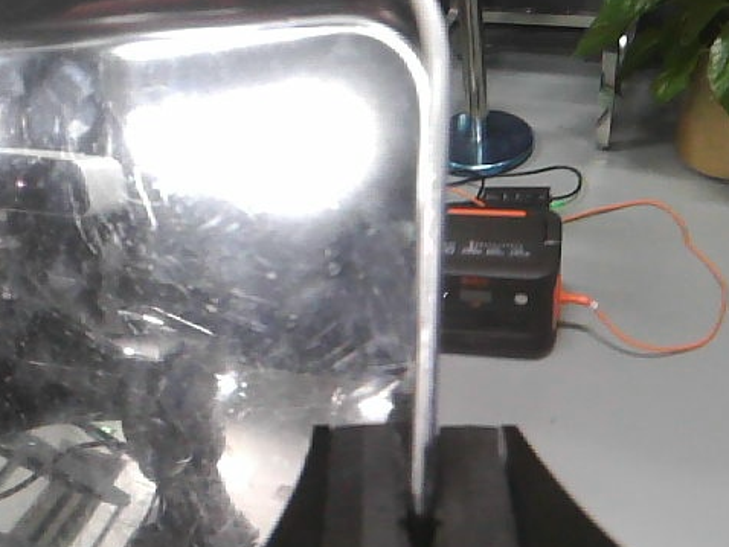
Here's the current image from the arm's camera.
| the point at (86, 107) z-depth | 21.0cm. |
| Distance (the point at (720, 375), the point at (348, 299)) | 112.1cm. |
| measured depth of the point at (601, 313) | 132.8cm. |
